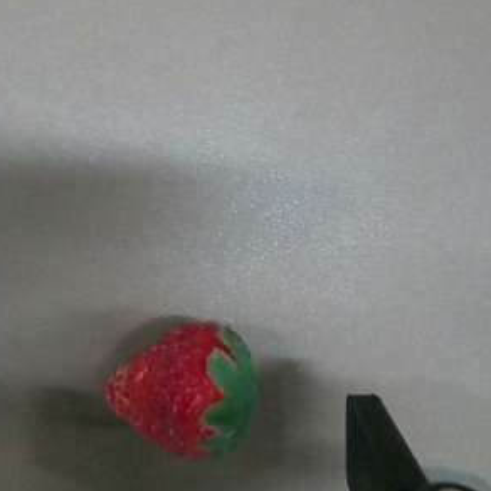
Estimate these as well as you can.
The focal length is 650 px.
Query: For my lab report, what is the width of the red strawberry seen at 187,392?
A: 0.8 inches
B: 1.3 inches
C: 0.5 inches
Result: B
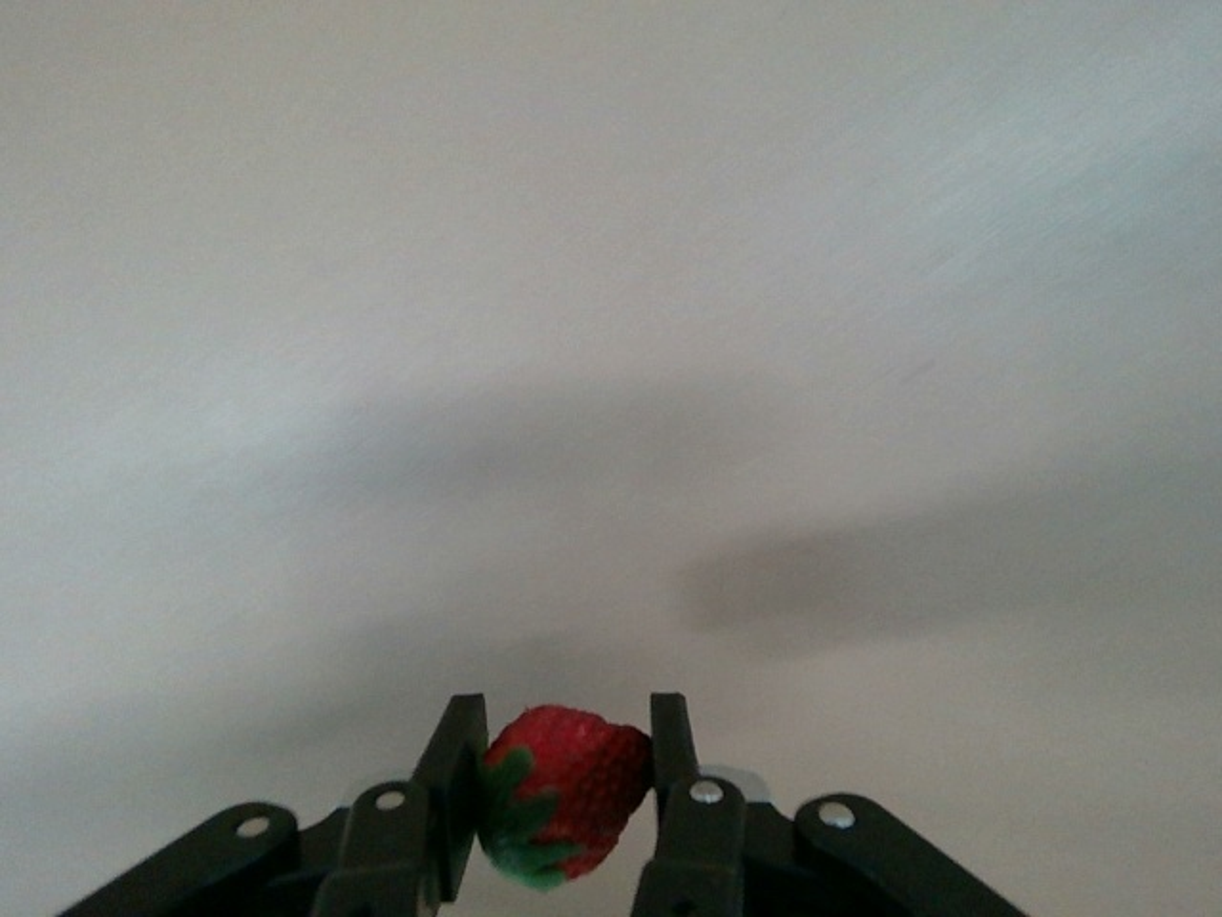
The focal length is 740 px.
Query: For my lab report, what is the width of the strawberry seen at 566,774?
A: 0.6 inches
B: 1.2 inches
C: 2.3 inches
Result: B
